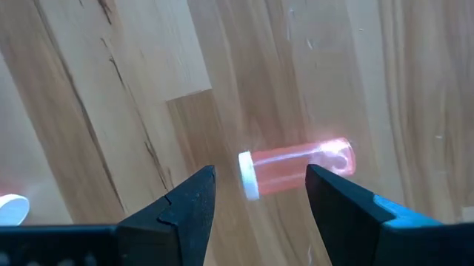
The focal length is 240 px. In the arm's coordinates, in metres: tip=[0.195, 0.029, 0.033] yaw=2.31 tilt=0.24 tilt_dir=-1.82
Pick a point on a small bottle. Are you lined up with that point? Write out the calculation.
Small bottle: pixel (296, 168)
Where the gripper would land: (267, 154)
Gap right in the image: about 0.017 m
Gap up in the image: about -0.008 m
Image right, in the arm's axes = (cos(yaw), sin(yaw)) = (cos(2.31), sin(2.31)) = (-0.674, 0.739)
Image up, in the arm's axes = (-sin(yaw), cos(yaw)) = (-0.739, -0.674)
Move = gap right * image right + gap up * image up = 0.017 * (-0.674, 0.739) + (-0.008) * (-0.739, -0.674) = (-0.006, 0.018) m
Goal = tip + move = (0.195, 0.029) + (-0.006, 0.018) = (0.189, 0.047) m
Length of the move = sqrt((-0.006)^2 + 0.018^2) = 0.019 m
Lined up (within 0.02 m)? 0.019 < 0.02, so yes
